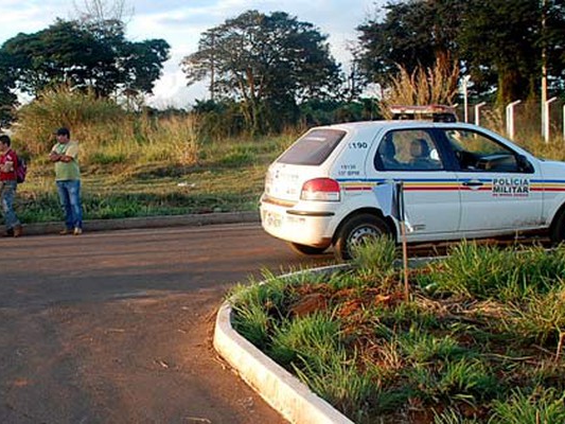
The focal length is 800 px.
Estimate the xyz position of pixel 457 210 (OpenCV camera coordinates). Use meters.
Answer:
(2.01, -0.02, 9.20)

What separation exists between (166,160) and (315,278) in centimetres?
1670

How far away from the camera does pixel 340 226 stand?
8.82 m

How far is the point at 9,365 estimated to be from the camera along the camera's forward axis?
598 cm

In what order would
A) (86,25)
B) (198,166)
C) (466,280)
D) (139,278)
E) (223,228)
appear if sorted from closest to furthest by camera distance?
(466,280)
(139,278)
(223,228)
(198,166)
(86,25)

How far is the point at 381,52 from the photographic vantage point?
46410mm

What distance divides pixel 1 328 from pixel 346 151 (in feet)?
13.2

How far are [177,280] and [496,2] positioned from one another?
3193 cm

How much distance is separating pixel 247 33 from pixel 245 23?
667 millimetres

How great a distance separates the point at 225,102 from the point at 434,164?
135 ft

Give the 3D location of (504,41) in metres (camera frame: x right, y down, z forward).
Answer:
(10.12, -7.77, 36.50)

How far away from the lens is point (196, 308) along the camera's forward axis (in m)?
7.62

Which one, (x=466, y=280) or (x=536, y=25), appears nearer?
(x=466, y=280)

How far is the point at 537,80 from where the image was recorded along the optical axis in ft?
122

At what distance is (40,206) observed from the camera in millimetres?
15074

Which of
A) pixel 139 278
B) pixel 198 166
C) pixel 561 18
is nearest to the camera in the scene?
pixel 139 278

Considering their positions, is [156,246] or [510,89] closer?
[156,246]

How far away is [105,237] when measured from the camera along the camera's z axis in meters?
12.8

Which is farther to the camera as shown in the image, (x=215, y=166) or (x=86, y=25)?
(x=86, y=25)

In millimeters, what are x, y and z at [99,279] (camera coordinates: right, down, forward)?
(-2115, 776, 9191)

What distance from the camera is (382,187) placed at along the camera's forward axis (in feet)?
24.0

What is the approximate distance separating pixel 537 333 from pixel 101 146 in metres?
22.1

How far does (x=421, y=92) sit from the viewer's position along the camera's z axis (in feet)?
83.6
